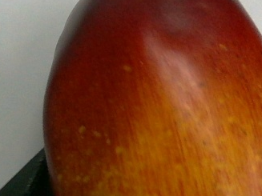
The photo places the fruit at [178, 120] at a depth of 2.4 inches.
To point straight at the fruit at [178, 120], the robot's hand shifts in its camera picture up.
